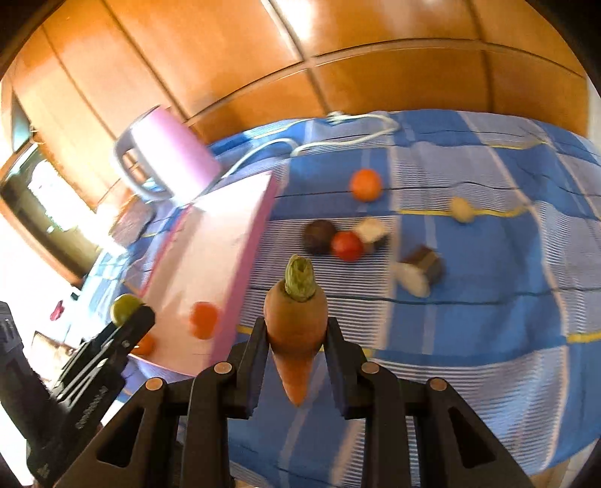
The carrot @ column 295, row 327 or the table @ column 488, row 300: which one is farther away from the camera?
The table, it's more distant.
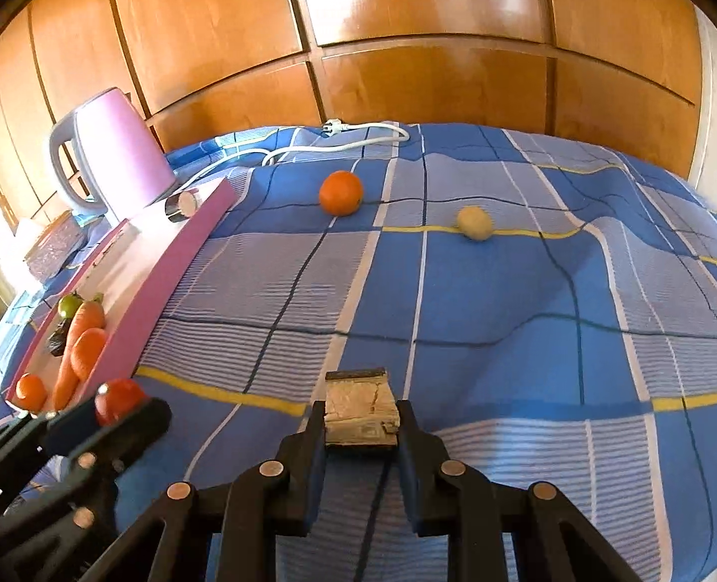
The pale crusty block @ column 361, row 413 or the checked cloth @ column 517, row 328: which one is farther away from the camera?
The checked cloth, it's more distant.
